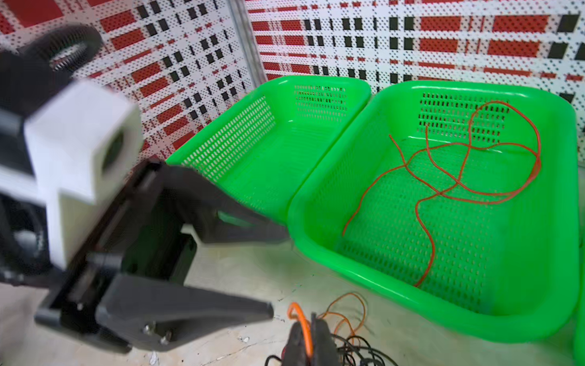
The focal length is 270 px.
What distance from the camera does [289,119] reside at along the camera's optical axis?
65.7cm

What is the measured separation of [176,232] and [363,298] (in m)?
0.234

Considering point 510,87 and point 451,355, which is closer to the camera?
point 451,355

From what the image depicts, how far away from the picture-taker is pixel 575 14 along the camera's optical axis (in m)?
0.334

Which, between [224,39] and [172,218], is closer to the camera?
[172,218]

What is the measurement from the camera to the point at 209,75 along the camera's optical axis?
773mm

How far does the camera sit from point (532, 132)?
36.6 centimetres

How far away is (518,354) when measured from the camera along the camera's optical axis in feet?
0.790

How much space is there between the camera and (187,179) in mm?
177

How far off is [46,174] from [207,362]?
0.296 meters

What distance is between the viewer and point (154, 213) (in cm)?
16.1

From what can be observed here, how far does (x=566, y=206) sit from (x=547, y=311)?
108mm

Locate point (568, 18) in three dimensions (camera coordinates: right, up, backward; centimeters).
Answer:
(37.1, 20.6, -34.1)

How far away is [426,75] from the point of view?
0.521 metres

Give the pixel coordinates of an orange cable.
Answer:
(297, 309)

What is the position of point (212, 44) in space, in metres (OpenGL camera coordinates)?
(-0.214, 0.352, -0.753)

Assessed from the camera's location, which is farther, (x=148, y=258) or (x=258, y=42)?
(x=258, y=42)

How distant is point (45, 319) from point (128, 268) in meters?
0.035
